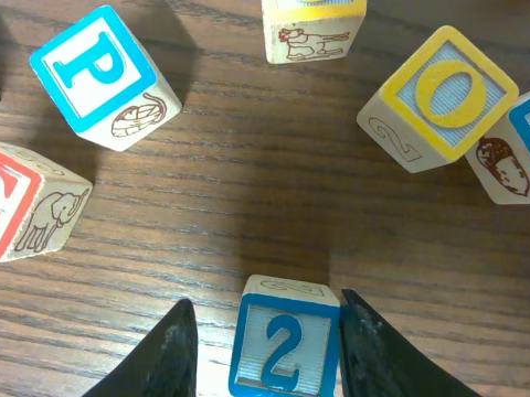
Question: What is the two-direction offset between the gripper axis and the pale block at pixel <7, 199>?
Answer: Go 74 millimetres left and 27 millimetres up.

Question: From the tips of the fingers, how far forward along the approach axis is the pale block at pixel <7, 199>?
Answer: I'd say 23 millimetres.

